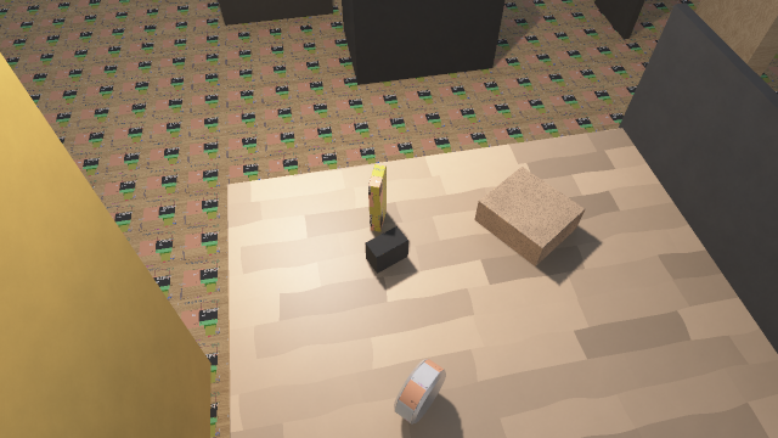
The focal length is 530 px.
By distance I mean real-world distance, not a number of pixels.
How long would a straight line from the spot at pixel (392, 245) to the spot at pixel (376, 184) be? 10.4 cm
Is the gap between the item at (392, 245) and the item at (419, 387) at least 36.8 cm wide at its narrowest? Nope
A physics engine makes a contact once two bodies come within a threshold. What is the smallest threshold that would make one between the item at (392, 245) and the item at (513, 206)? 14.7 cm
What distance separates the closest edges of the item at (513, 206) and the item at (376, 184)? 16.3 cm
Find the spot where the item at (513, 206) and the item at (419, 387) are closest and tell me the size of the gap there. 26.6 cm
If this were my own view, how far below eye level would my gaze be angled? 52°
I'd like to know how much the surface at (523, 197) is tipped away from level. 0°
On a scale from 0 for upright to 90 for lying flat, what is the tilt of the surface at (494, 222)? 1°
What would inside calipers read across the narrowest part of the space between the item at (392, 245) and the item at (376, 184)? 3.4 cm
